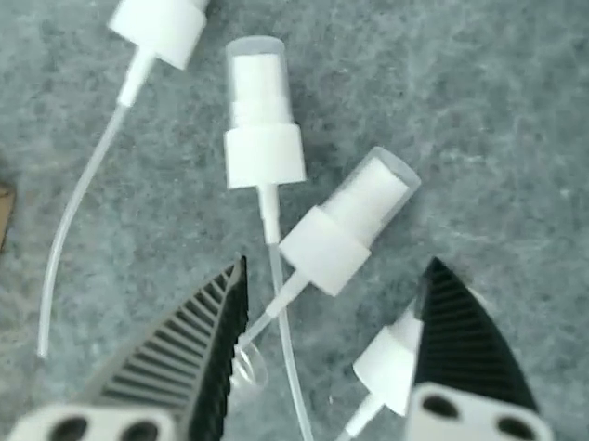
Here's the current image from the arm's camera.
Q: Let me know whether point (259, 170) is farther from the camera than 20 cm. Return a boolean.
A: false
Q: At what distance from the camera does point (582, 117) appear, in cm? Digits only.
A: 11.8
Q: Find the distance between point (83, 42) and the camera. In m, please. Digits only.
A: 0.130
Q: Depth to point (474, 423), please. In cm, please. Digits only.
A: 7.1
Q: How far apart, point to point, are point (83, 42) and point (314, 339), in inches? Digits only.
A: 4.7
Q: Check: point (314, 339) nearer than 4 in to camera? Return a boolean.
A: false
